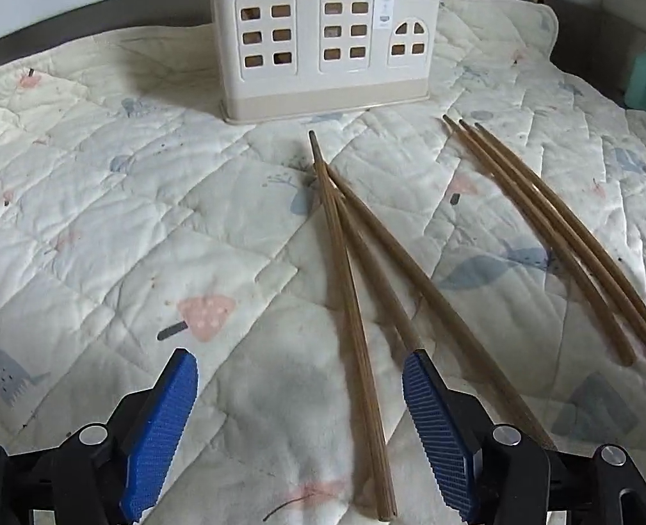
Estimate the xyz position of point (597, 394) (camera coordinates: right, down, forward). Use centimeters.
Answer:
(13.0, 6.2, 14.6)

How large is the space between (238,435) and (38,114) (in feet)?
1.32

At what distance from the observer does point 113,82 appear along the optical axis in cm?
34.2

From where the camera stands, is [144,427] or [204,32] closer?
[144,427]

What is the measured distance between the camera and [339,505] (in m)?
0.12

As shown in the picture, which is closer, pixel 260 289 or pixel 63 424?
pixel 63 424

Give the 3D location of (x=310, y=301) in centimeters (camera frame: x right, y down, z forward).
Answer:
(-0.6, 1.8, 18.3)

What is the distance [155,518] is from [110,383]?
0.06m

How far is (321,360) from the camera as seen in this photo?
0.532 ft

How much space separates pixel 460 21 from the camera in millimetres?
413

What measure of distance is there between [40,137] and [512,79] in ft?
1.77

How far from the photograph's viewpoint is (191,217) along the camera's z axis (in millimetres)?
222

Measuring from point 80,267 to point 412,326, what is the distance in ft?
0.59

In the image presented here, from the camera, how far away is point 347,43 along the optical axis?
27.8 cm

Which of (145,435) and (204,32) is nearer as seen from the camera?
(145,435)

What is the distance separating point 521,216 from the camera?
22.8 cm

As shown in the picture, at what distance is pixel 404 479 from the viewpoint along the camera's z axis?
129mm

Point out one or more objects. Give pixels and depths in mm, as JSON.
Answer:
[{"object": "white quilted mat", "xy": [91, 239], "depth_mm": 208}, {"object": "cream plastic utensil holder", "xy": [322, 32], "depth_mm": 265}]
